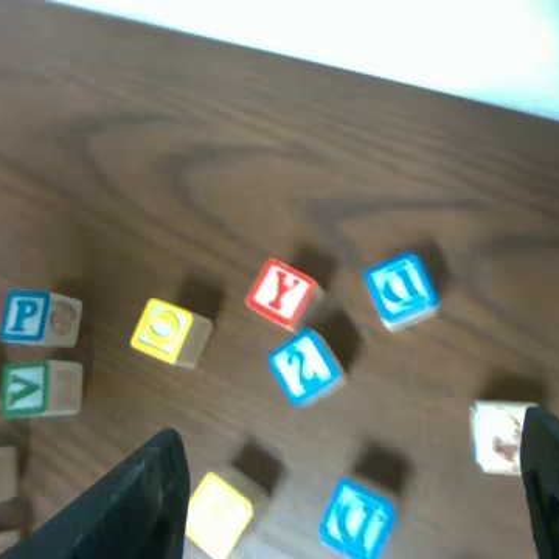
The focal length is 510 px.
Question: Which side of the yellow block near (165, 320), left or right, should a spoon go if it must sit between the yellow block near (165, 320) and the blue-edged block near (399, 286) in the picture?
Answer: right

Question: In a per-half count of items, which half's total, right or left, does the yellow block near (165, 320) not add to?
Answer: right

